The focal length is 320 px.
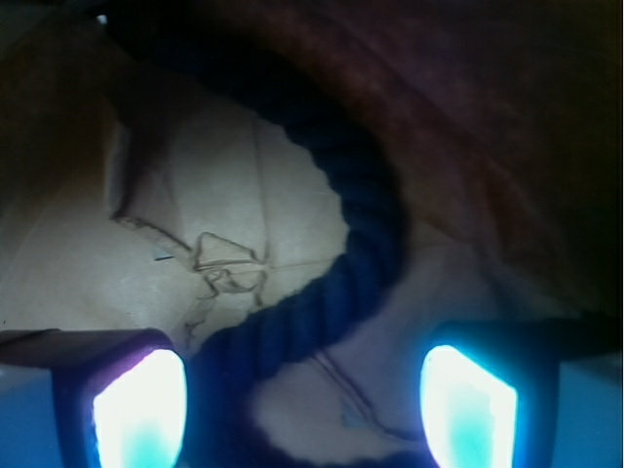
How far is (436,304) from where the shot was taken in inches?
3.75

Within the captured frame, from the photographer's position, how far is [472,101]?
0.312 feet

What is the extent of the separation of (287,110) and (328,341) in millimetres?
71

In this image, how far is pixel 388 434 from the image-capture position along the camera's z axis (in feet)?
0.31

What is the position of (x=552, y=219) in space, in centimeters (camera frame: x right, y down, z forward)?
(7.6, -0.6, 9.1)

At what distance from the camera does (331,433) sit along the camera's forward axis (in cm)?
9.5

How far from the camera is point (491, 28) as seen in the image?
9.4 cm

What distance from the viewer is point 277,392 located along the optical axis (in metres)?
0.10

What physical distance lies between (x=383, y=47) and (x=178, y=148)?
7.3 centimetres

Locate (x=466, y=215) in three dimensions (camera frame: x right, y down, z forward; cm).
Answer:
(5.2, -0.7, 9.6)

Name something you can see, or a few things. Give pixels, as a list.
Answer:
- blue rope (366, 210)

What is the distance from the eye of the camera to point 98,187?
0.11 meters

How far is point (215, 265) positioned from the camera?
104 millimetres

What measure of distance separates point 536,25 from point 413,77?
0.04m

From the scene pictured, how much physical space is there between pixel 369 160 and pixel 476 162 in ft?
0.11
